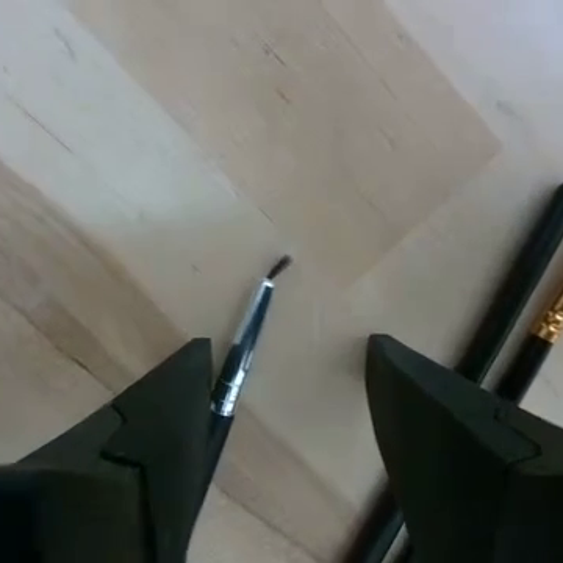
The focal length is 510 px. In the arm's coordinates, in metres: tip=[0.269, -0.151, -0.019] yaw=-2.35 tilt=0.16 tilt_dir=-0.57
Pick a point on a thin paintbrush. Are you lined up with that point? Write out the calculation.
Thin paintbrush: pixel (532, 352)
Where the gripper would land: (300, 367)
Gap right in the image: about 0.045 m
Gap up in the image: about 0.005 m
Image right, in the arm's axes = (cos(yaw), sin(yaw)) = (cos(-2.35), sin(-2.35)) = (-0.703, -0.711)
Image up, in the arm's axes = (-sin(yaw), cos(yaw)) = (0.711, -0.703)
Move = gap right * image right + gap up * image up = 0.045 * (-0.703, -0.711) + 0.005 * (0.711, -0.703) = (-0.028, -0.036) m
New position = tip + move = (0.269, -0.151) + (-0.028, -0.036) = (0.241, -0.187) m
Distance to move = sqrt((-0.028)^2 + (-0.036)^2) = 0.046 m
Lined up (within 0.02 m)? 0.046 >= 0.02, so no
